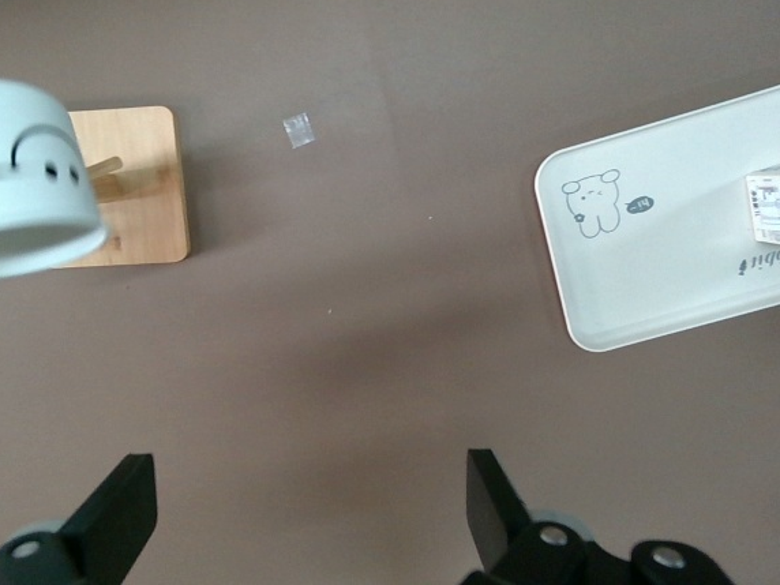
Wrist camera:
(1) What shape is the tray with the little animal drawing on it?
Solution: It looks like a rectangle with rounded corners.
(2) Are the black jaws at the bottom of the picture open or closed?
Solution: The jaws are wide open.
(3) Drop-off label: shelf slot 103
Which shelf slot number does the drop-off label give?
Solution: Slot 103
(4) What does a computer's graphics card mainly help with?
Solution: It mainly helps draw images and video for the screen.
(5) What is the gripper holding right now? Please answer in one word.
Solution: Nothing
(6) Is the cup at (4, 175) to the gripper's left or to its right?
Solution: left
